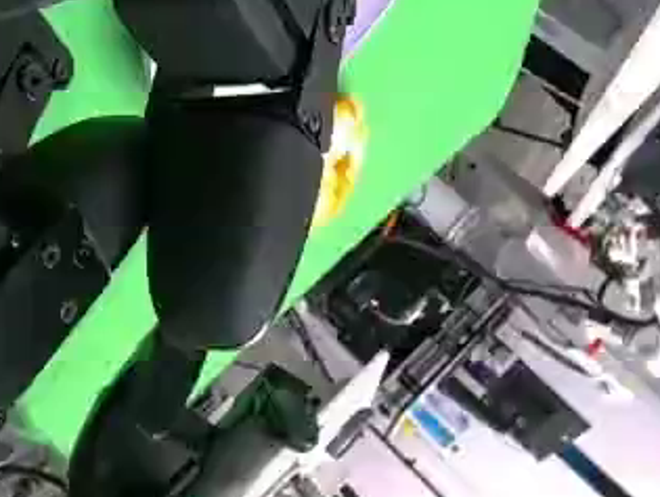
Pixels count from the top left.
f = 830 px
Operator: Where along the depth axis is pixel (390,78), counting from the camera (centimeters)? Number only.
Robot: 65.4
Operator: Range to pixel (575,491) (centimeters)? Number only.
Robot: 365.5
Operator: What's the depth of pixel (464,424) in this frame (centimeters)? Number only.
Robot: 368.6
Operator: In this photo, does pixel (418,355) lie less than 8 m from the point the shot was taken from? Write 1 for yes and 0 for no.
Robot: 1
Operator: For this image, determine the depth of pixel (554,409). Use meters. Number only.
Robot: 3.585
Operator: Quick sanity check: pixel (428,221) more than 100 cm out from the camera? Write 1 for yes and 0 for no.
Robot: 1
